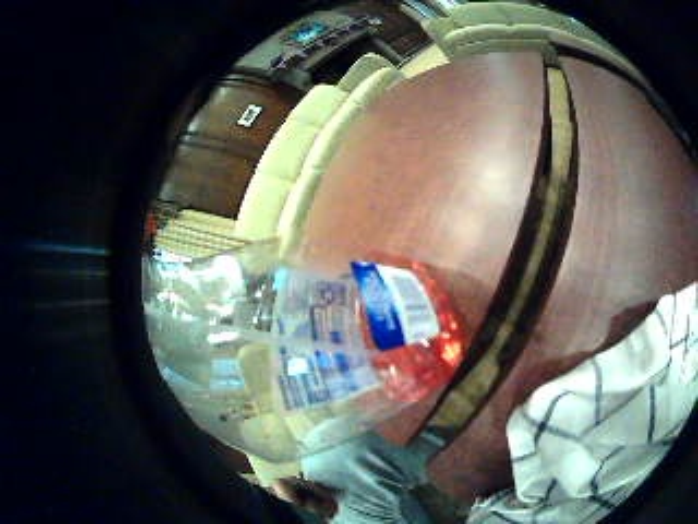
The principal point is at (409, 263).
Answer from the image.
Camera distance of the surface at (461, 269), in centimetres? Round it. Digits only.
14
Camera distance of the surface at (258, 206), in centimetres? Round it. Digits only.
102
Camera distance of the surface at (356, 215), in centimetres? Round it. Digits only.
29
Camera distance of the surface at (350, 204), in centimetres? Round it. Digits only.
32
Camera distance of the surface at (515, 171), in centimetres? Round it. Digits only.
12
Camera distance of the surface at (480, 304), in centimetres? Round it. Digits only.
12
